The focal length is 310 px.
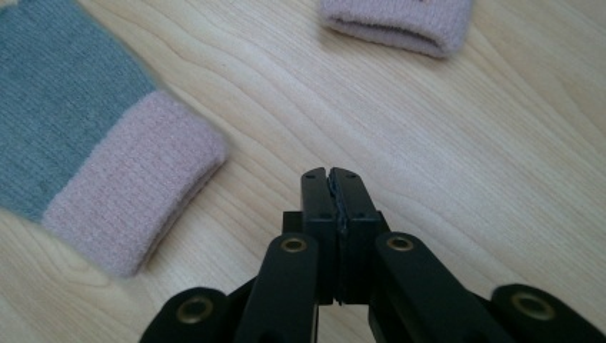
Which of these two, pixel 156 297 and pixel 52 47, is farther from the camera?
pixel 52 47

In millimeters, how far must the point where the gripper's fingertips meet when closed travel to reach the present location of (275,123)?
68

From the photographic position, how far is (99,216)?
15.5 centimetres

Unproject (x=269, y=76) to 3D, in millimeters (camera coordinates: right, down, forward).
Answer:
(-18, -53, 174)

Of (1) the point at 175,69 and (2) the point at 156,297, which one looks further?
(1) the point at 175,69

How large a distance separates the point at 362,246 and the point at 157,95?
0.145 meters

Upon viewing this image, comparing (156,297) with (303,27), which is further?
(303,27)

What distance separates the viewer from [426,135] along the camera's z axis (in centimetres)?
16.7

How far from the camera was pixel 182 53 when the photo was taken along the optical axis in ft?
0.578

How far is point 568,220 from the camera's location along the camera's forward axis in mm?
157

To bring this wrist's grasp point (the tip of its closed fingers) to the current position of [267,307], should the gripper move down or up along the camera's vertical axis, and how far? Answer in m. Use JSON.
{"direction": "down", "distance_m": 0.016}

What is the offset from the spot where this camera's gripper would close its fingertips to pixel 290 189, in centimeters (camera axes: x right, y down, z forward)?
(-1.5, 0.3, 4.8)

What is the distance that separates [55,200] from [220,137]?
3.50 inches

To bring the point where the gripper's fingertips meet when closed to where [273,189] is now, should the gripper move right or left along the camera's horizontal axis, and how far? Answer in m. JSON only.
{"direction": "left", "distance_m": 0.024}

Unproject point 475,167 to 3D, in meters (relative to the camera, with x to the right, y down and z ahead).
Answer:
(0.091, -0.002, 0.163)

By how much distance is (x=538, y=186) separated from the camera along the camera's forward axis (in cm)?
16.1

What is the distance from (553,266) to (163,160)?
0.204m

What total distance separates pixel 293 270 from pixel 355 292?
0.080 feet

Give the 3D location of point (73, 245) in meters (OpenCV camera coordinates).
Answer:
(-0.113, 0.037, 0.153)

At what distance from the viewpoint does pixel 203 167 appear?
6.33 inches

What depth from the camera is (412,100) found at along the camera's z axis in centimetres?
17.1

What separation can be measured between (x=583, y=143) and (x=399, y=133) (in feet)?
0.326

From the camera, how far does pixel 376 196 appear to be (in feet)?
0.524

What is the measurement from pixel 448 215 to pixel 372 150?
0.050 m

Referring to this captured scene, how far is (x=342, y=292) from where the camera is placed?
0.079 metres
